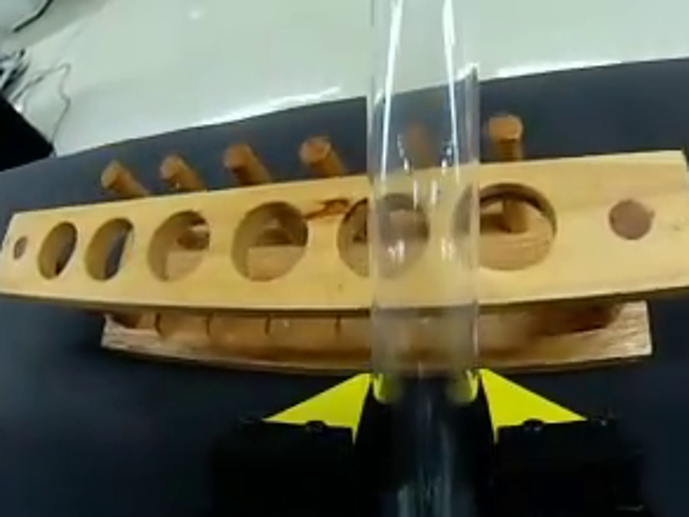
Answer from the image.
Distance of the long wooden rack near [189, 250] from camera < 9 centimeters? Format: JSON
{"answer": false}
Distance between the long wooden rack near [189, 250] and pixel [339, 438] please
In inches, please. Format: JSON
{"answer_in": 3.2}
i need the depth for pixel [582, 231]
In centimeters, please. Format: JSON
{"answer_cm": 9.9}
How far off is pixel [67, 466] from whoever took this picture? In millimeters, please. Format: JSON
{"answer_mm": 216}
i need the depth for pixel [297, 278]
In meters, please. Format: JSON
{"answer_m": 0.120}
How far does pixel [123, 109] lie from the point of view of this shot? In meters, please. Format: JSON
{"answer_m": 1.722}
